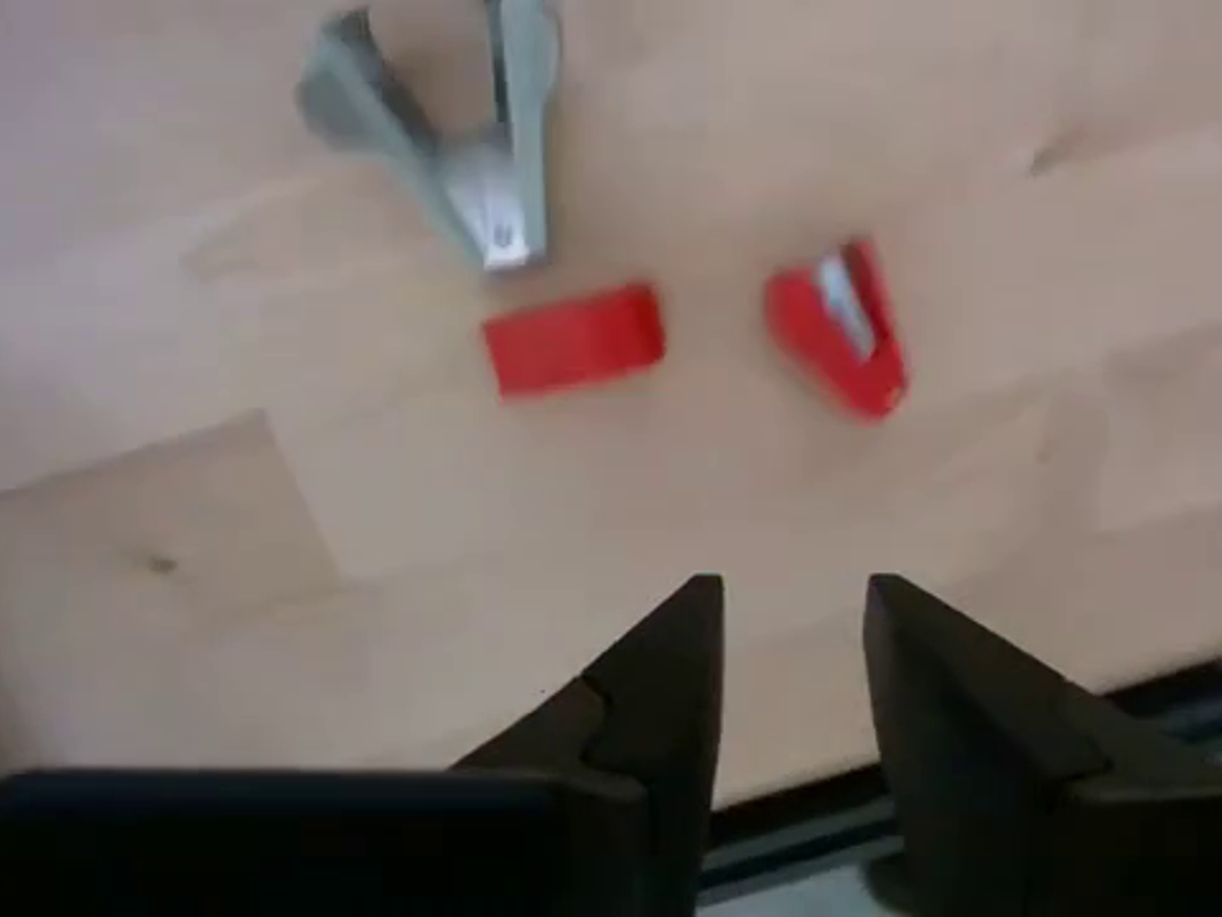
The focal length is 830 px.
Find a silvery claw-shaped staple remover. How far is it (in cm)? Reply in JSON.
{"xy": [459, 151], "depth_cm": 17.7}
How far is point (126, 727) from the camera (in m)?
0.216
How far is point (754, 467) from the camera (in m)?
0.210
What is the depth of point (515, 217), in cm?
17.8
